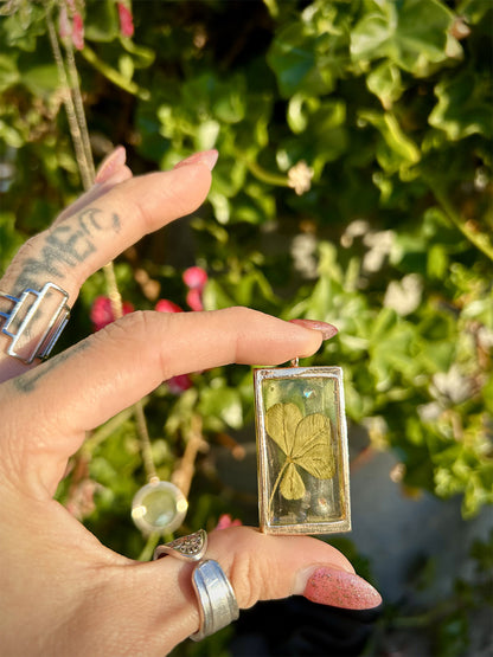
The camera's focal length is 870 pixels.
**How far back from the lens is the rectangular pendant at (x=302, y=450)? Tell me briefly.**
Roughly 22 centimeters.

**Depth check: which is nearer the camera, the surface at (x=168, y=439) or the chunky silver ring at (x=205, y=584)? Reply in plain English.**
The chunky silver ring at (x=205, y=584), by the look of it.

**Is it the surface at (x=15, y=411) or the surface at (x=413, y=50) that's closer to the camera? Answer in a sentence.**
The surface at (x=15, y=411) is closest.

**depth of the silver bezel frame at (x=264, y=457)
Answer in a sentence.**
The camera is 22 centimeters from the silver bezel frame at (x=264, y=457).

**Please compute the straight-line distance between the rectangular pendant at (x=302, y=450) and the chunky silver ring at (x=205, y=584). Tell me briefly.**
About 4 centimeters.

